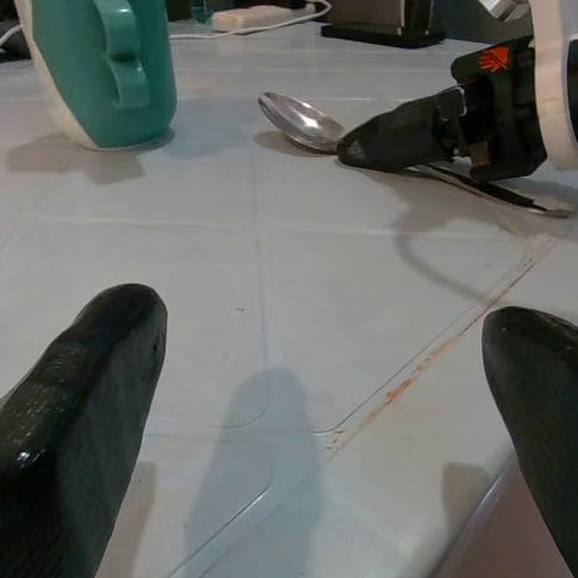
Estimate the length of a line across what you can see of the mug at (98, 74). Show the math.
Physical size ≈ 7.1 cm
Edge pixels: (40, 74), (174, 74)
Size in pixels = 174 − 40 = 134 px
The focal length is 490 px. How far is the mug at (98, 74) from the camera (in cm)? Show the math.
Depth = focal length × physical size / size in pixels = 490 × 7.1 / 134 = 26.0 cm
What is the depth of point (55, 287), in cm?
18.9
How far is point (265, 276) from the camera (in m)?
0.191
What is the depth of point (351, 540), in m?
0.109
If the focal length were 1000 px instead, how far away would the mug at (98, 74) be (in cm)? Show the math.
Depth = focal length × physical size / size in pixels = 1000 × 7.1 / 134 = 53.0 cm
